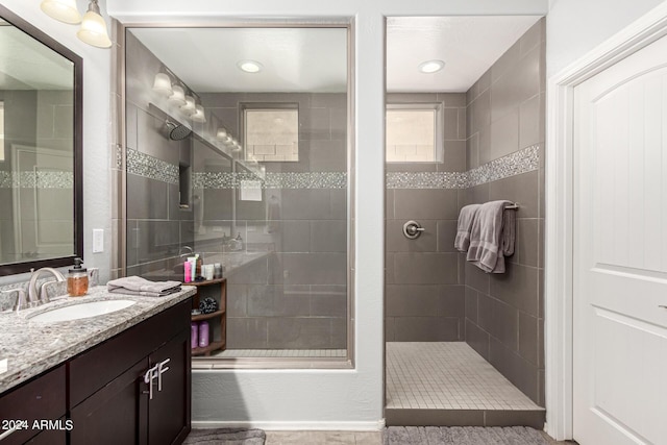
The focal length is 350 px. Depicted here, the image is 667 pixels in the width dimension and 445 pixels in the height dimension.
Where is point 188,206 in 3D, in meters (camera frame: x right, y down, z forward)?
(-0.96, -0.10, 2.32)

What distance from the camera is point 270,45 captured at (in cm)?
216

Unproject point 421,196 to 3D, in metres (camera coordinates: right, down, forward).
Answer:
(0.80, -0.24, 3.20)

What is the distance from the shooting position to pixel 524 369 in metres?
2.18

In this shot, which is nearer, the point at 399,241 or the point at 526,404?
the point at 526,404

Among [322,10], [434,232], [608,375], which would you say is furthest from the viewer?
[434,232]

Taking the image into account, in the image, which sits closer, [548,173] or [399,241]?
[548,173]

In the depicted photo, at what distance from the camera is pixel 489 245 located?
94.6 inches

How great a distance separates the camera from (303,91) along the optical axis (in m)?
2.24

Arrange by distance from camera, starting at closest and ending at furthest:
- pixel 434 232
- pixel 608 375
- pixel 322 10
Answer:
pixel 608 375, pixel 322 10, pixel 434 232

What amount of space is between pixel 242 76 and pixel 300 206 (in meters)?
0.91

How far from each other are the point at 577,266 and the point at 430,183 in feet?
4.96

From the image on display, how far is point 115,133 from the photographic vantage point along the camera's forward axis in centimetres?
202

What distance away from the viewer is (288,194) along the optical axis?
7.48 ft

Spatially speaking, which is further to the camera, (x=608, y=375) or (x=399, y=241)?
(x=399, y=241)

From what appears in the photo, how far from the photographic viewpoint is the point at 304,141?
227cm

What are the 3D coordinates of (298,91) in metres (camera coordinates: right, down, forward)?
(-0.22, -0.84, 2.25)

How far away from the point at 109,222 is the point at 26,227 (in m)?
0.52

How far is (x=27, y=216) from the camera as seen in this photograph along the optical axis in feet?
4.92

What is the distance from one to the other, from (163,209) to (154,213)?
0.05 metres

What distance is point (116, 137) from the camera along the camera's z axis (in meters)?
2.02

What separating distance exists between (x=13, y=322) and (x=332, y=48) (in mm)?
1989

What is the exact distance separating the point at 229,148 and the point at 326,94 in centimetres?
73
